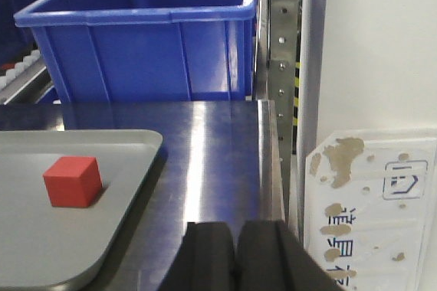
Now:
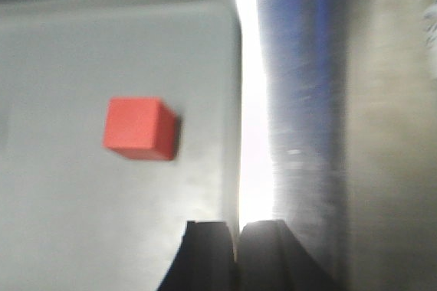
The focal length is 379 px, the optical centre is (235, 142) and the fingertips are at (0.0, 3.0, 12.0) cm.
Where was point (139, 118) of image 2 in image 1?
[76, 165]
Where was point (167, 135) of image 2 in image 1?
[90, 188]
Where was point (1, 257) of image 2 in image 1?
out of view
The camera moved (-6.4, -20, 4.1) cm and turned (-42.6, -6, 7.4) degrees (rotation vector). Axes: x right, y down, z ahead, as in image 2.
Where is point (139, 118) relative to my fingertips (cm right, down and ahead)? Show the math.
Match in image 1: (76, 165)
Lens distortion: small
Without the rotation = (76, 165) rotated by (42.6, 6, -7.4) degrees = (73, -133)
Disparity in y = -133 - 118 = -251 px
Pixels from centre = -133 - 142 = -275 px
Depth = (focal length * move down - pixels from centre * move ahead) / disparity = (379 * (-20) - (-275) * 4.1) / (-251) = (-7580 - (-1127.5)) / (-251) = -6452.5 / (-251) = 25.7 cm
Right of the camera = (x - centre x) * depth / focal length = (139 - 235) * 25.7 / 379 = -6.5 cm
Down from the camera = (y - centre y) * depth / focal length = (118 - 142) * 25.7 / 379 = -1.6 cm
From the fingertips = (right, down, depth) - fingertips = (-6.5, -1.6, 25.7) - (0.0, 3.0, 12.0) = (-6.5, -4.6, 13.7) cm
Between the fingers? no
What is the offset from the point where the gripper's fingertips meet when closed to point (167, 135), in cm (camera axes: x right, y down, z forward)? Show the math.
Match in image 1: (90, 188)
Lens distortion: small
Without the rotation = (90, 188) rotated by (42.6, 6, -7.4) degrees = (100, -103)
Disparity in y = -103 - 135 = -238 px
Pixels from centre = -103 - 142 = -245 px
Depth = (focal length * move down - pixels from centre * move ahead) / disparity = (379 * (-20) - (-245) * 4.1) / (-238) = (-7580 - (-1004.5)) / (-238) = -6575.5 / (-238) = 27.6 cm
Right of the camera = (x - centre x) * depth / focal length = (167 - 235) * 27.6 / 379 = -5.0 cm
Down from the camera = (y - centre y) * depth / focal length = (135 - 142) * 27.6 / 379 = -0.5 cm
From the fingertips = (right, down, depth) - fingertips = (-5.0, -0.5, 27.6) - (0.0, 3.0, 12.0) = (-5.0, -3.5, 15.6) cm
Between the fingers? no
